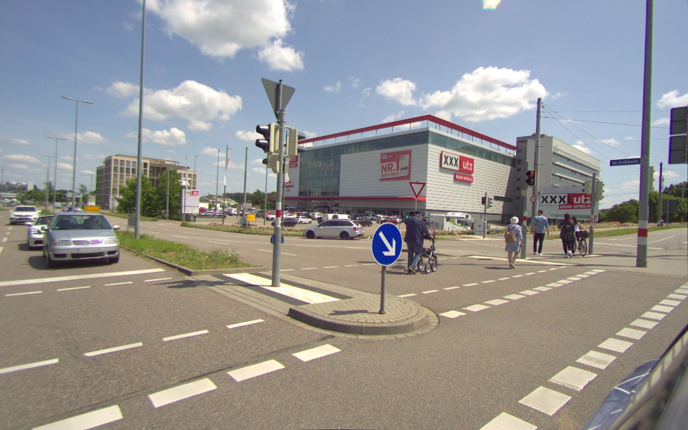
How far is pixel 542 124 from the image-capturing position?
32.0 meters

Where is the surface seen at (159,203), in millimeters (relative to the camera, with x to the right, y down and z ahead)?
(-35586, -1458, 70215)

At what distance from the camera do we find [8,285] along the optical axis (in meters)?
6.98

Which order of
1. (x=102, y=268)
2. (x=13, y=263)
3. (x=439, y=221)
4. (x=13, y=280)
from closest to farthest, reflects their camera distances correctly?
(x=13, y=280) → (x=102, y=268) → (x=13, y=263) → (x=439, y=221)

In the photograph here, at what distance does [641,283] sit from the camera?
789cm

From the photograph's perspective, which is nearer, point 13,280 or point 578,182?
point 13,280

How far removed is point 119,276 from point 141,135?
401 inches

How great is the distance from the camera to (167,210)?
70994 mm

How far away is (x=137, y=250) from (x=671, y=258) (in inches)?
754

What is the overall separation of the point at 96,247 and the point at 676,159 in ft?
73.1

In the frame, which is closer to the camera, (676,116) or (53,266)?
(53,266)

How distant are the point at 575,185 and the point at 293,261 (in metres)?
54.3

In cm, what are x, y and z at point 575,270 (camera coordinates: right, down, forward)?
(650, 159, 981)

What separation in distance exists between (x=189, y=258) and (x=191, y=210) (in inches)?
2371

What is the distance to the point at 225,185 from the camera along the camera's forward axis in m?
50.9

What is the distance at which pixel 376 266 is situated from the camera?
10.5 meters

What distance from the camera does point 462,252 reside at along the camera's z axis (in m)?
14.7

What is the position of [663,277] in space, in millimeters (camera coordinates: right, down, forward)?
(7973, 1579, 8745)

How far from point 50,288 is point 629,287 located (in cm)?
1161

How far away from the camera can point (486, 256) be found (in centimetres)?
1341

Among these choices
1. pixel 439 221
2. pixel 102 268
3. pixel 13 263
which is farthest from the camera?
pixel 439 221

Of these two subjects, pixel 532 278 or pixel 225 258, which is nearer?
pixel 532 278

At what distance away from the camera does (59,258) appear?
8.88m
